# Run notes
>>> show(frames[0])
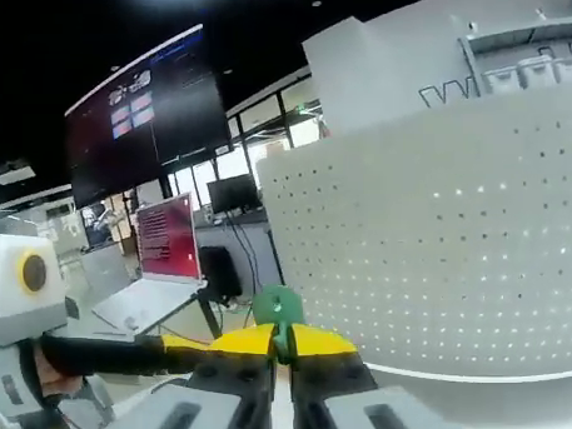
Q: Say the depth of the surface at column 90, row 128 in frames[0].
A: The surface at column 90, row 128 in frames[0] sits about 24.2 inches away.
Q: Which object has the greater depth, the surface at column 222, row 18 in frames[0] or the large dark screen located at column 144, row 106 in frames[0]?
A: It would be the surface at column 222, row 18 in frames[0].
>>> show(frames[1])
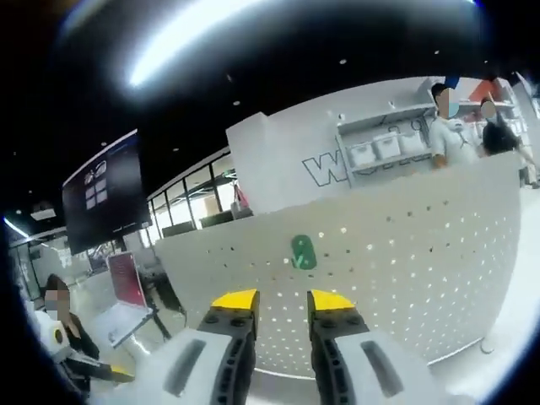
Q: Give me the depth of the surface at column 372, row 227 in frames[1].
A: That's 6.9 inches.
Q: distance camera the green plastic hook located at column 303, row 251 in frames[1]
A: Around 8.2 inches.
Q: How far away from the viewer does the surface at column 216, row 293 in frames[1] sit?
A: It's about 11.0 inches away.
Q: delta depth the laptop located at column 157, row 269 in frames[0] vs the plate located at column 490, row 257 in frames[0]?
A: Close to 21.3 inches.
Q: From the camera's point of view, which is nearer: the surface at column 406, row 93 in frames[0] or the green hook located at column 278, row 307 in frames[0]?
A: Should be the green hook located at column 278, row 307 in frames[0].
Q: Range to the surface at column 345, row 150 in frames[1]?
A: It's roughly 73.0 inches from the lens.
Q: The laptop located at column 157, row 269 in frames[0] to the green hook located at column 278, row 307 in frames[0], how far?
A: About 30.4 inches apart.
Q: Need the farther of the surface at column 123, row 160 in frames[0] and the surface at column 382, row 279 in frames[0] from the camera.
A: Looks like the surface at column 123, row 160 in frames[0].
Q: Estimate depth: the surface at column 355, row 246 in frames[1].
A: Somewhere near 7.3 inches.
